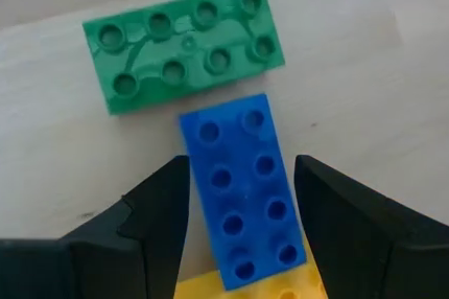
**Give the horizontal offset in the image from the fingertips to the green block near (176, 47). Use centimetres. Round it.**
2 cm left

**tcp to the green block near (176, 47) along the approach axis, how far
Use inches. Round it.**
1 in

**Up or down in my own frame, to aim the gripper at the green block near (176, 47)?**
up

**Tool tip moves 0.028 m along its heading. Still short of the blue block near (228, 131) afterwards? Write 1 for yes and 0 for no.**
0

